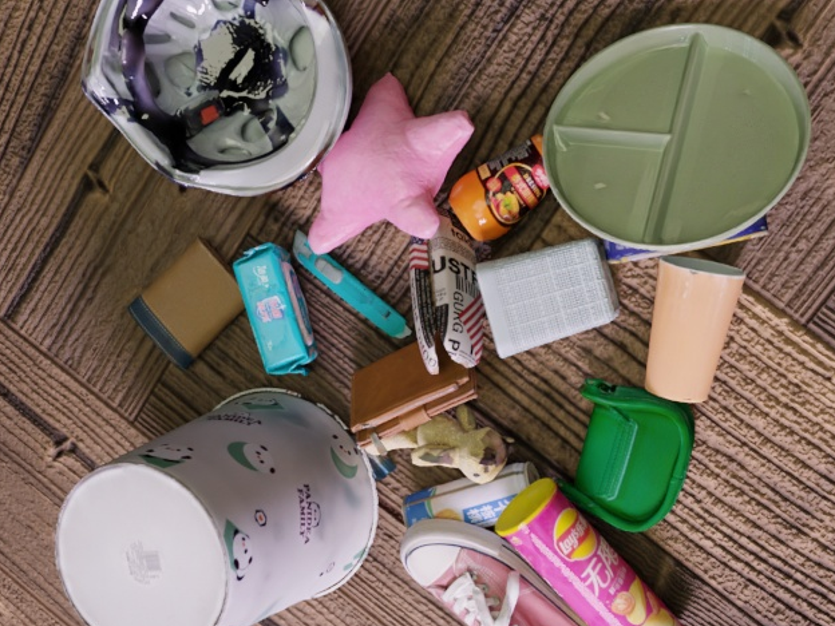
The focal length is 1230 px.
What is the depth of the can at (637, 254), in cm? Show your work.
Endpoints: (604, 253), (767, 229)
True size ≈ 14.9 cm
Apparent size = sqrt((767 - 604)^2 + (253 - 229)^2) = 165 px
Distance from the camera = focal length * true size / apparent size = 1230 * 14.9 / 165 = 111.1 cm
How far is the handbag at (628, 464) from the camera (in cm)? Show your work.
Endpoints: (643, 389), (613, 527)
True size ≈ 13.3 cm
Apparent size = sqrt((643 - 613)^2 + (527 - 389)^2) = 141 px
Distance from the camera = focal length * true size / apparent size = 1230 * 13.3 / 141 = 116.0 cm
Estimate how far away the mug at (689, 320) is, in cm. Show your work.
Endpoints: (703, 259), (673, 401)
True size ≈ 13.3 cm
Apparent size = sqrt((703 - 673)^2 + (401 - 259)^2) = 145 px
Distance from the camera = focal length * true size / apparent size = 1230 * 13.3 / 145 = 112.8 cm
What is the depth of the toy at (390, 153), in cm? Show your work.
Endpoints: (388, 74), (325, 253)
True size ≈ 18.0 cm
Apparent size = sqrt((388 - 325)^2 + (253 - 74)^2) = 190 px
Distance from the camera = focal length * true size / apparent size = 1230 * 18.0 / 190 = 116.5 cm
